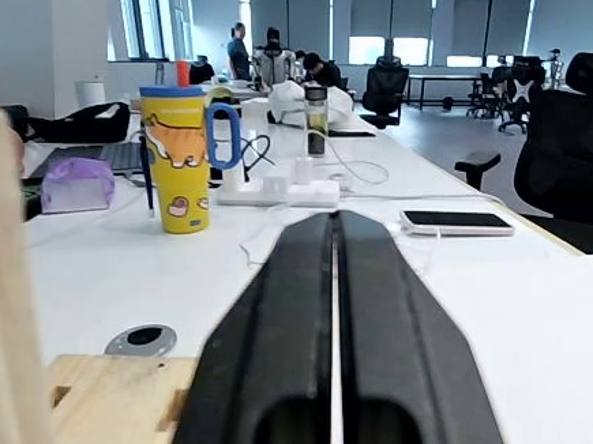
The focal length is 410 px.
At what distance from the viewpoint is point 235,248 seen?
1.851ft

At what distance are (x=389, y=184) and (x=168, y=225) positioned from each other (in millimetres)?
461

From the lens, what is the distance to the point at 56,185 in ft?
2.311

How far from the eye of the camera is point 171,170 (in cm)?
58.5

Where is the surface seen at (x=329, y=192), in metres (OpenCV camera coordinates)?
(0.059, -0.053, 0.736)

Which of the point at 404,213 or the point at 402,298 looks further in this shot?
the point at 404,213

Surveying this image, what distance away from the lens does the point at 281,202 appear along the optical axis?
718 mm

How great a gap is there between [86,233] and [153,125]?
19.1cm

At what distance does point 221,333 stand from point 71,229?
658mm

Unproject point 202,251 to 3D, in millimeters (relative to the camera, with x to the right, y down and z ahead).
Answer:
(-125, 39, 561)

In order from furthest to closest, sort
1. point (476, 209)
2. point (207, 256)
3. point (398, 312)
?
point (476, 209) → point (207, 256) → point (398, 312)

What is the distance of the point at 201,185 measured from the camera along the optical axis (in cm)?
61.6

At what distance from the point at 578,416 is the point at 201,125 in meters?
0.527

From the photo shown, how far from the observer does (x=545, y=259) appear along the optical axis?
1.718ft

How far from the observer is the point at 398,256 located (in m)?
0.072

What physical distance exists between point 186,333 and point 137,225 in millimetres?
314

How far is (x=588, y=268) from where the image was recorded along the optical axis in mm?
496

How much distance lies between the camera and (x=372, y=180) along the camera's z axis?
896mm

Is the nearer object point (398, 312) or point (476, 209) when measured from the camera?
point (398, 312)

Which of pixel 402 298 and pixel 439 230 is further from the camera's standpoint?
pixel 439 230

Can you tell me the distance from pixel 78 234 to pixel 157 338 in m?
0.315

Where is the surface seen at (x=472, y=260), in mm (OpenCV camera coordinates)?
(227, 50, 522)

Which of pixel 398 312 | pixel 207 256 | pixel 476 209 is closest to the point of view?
pixel 398 312
